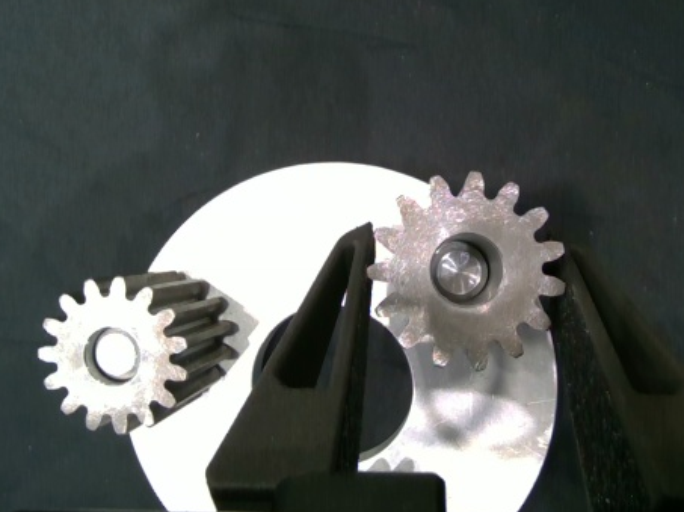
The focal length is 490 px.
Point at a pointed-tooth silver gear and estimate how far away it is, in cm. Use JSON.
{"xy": [465, 313], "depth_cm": 10.3}
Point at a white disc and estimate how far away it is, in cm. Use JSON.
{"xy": [281, 213], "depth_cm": 14.9}
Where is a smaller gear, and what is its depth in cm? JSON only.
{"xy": [112, 354], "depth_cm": 12.8}
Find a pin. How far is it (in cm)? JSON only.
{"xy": [459, 269], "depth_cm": 11.2}
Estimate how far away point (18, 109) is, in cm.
16.4
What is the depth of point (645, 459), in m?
0.068
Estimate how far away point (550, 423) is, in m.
0.149
